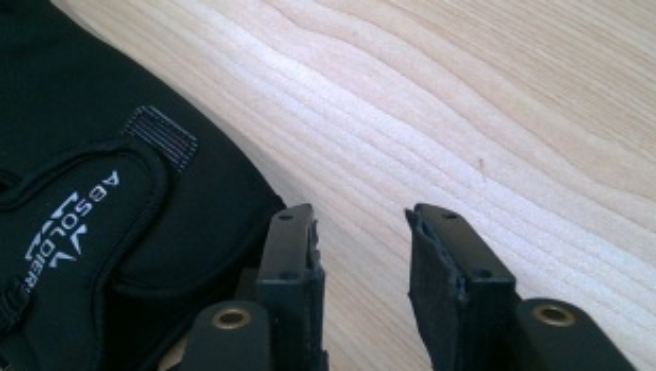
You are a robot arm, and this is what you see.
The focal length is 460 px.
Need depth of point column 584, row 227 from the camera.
Approximately 6.4 in.
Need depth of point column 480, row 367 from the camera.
Approximately 2.9 in.
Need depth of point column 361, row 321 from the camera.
Approximately 6.0 in.
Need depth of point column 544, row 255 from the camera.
Approximately 6.3 in.
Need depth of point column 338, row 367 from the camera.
Approximately 5.8 in.
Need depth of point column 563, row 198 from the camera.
Approximately 6.6 in.
